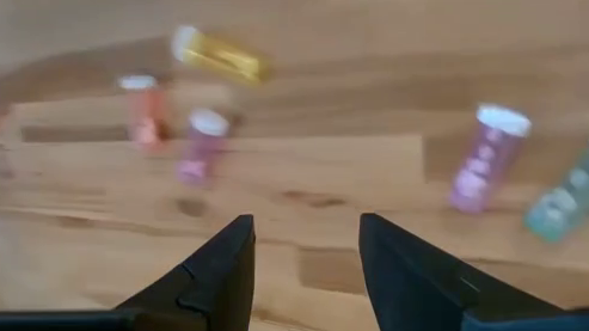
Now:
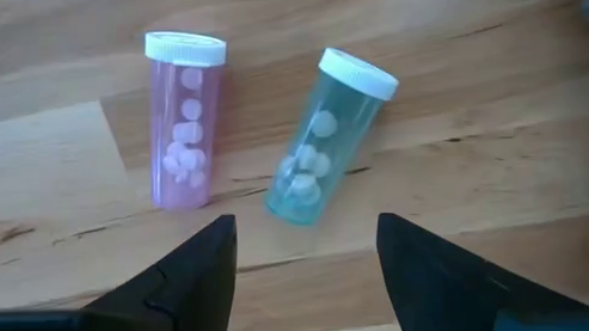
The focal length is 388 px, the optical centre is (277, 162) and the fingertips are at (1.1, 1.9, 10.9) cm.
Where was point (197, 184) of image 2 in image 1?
[476, 199]
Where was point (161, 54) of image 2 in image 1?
[487, 119]
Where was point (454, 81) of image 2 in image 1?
out of view
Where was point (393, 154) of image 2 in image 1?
out of view
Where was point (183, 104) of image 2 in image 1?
[482, 149]
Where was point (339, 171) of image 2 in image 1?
[583, 213]
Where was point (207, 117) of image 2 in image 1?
[496, 160]
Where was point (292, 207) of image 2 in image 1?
[541, 228]
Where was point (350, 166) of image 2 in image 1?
out of view
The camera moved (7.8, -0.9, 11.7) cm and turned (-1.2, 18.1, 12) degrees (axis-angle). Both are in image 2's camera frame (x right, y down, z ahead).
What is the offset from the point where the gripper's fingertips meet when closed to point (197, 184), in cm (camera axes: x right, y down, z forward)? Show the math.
Match in image 1: (476, 199)
Lens distortion: small
Without the rotation = (476, 199) rotated by (1.2, -18.1, -12) degrees = (342, 162)
Parallax in x = 342 - 197 = 145 px
Pixels from centre = 342 - 277 = 65 px
Depth = (focal length * move right - pixels from centre * move ahead) / parallax = (388 * 7.8 - 65 * 11.7) / 145 = (3026.4 - 760.5) / 145 = 2265.9 / 145 = 15.6 cm
Right of the camera = (x - centre x) * depth / focal length = (197 - 277) * 15.6 / 388 = -3.2 cm
Down from the camera = (y - centre y) * depth / focal length = (184 - 162) * 15.6 / 388 = 0.9 cm
From the fingertips = (right, down, depth) - fingertips = (-3.2, 0.9, 15.6) - (1.1, 1.9, 10.9) = (-4.3, -1.0, 4.7) cm
If I closed now, would that point be between the fingertips? no
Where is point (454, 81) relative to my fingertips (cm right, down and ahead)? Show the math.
Match in image 1: out of view, so can't triangulate
Depth by eye: about 14.6 cm
Right of the camera = (x - centre x) * depth / focal length = (454 - 277) * 14.6 / 388 = 6.7 cm
Down from the camera = (y - centre y) * depth / focal length = (81 - 162) * 14.6 / 388 = -3.0 cm
From the fingertips = (right, down, depth) - fingertips = (6.7, -3.0, 14.6) - (1.1, 1.9, 10.9) = (5.6, -4.9, 3.7) cm
If I closed now, would that point be between the fingertips? no
